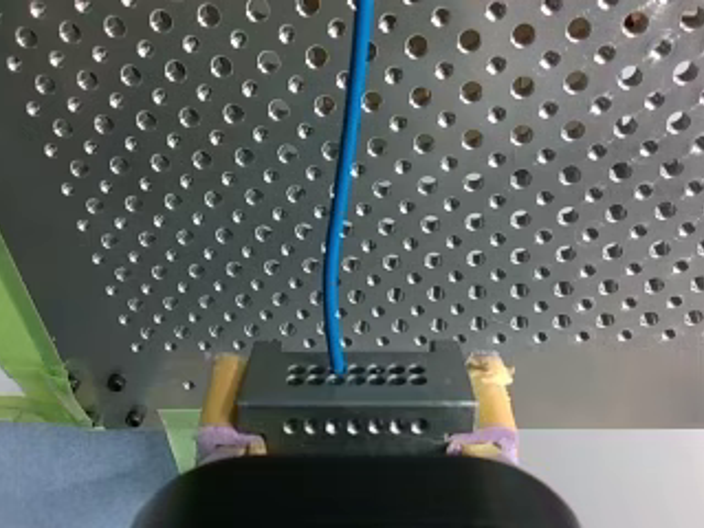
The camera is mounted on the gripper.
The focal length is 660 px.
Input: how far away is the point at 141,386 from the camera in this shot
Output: approximately 38.5 cm
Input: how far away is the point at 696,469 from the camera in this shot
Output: approximately 37.7 cm
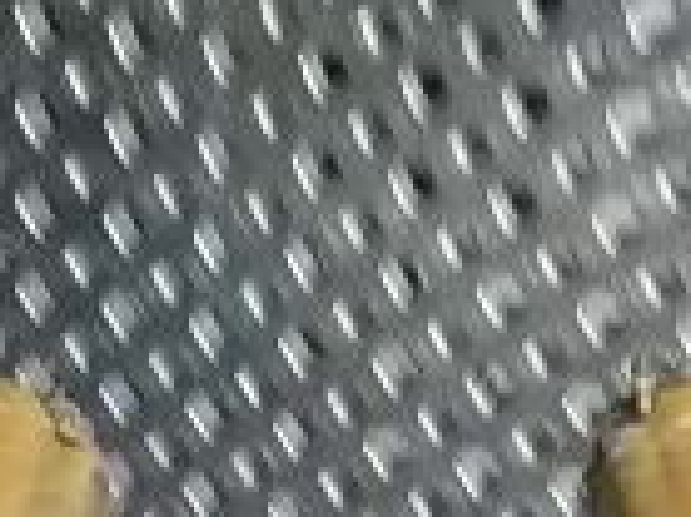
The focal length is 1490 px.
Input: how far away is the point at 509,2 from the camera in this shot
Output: approximately 27.7 cm
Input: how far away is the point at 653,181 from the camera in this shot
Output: approximately 28.5 cm
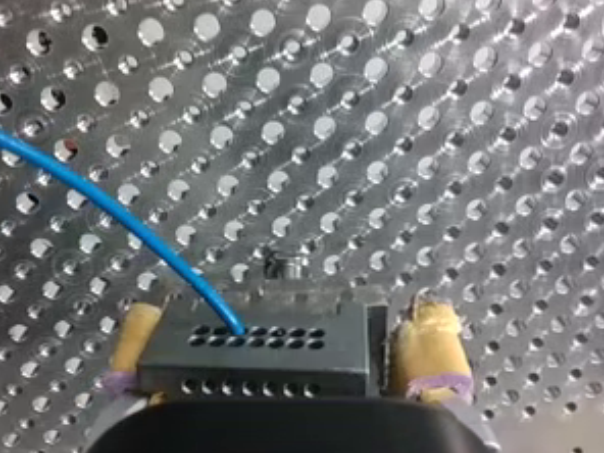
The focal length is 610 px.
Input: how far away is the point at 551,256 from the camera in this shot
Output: approximately 26.4 cm
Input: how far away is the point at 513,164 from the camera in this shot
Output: approximately 24.6 cm
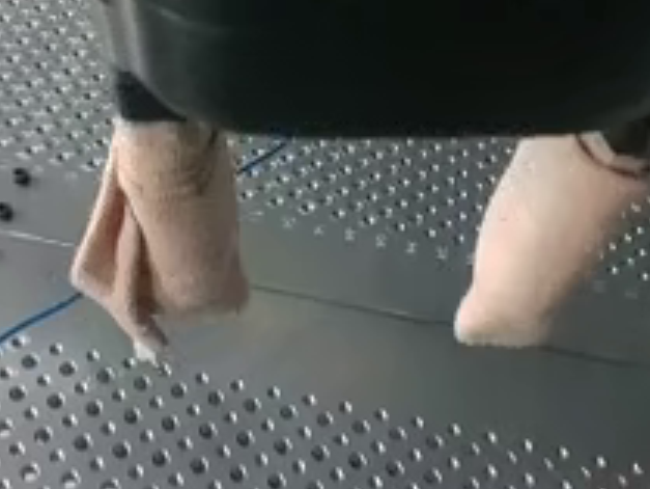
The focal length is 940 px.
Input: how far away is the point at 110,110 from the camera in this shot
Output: approximately 63.5 cm
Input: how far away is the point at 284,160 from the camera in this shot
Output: approximately 63.0 cm
